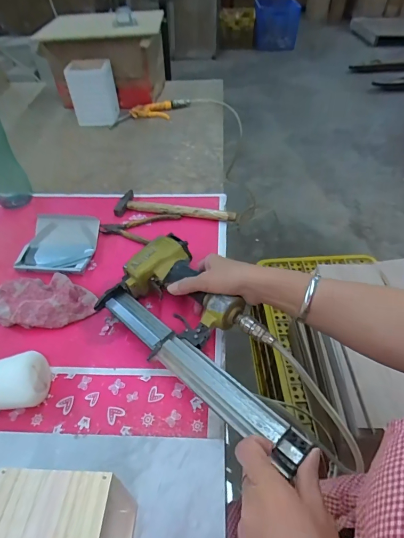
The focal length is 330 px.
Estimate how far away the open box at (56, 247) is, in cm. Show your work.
Edges: (20, 252), (95, 251)
Physical size parallel to the image plane ≈ 13.7 cm
Size in pixels = √((95 − 20)² + (252 − 251)²) = 75 px
Distance = focal length × physical size / size in pixels = 330 × 13.7 / 75 = 60.3 cm
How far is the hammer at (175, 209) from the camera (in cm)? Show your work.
Edges: (114, 207), (236, 213)
Physical size parallel to the image plane ≈ 25.0 cm
Size in pixels = √((236 − 114)² + (213 − 207)²) = 122 px
Distance = focal length × physical size / size in pixels = 330 × 25.0 / 122 = 67.6 cm
